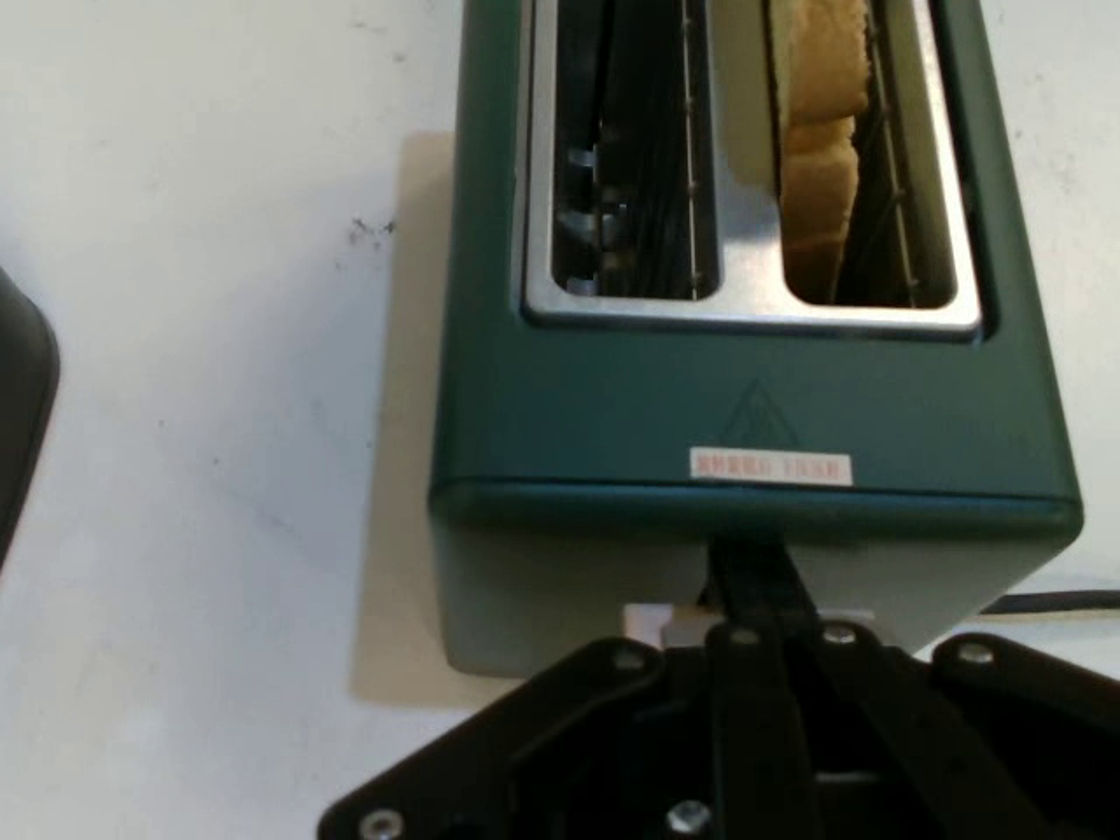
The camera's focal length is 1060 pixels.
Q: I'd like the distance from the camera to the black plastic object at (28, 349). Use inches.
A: The distance from the camera to the black plastic object at (28, 349) is 13.7 inches.
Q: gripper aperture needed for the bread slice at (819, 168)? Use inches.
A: The bread slice at (819, 168) is approximately 0.6 inches in width.
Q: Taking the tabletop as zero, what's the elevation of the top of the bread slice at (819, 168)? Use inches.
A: Measured up from the tabletop, the highest point of the bread slice at (819, 168) is at 6.7 inches.
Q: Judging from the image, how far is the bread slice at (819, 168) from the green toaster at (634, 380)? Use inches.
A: The straight-line distance between the bread slice at (819, 168) and the green toaster at (634, 380) is 2.3 inches.
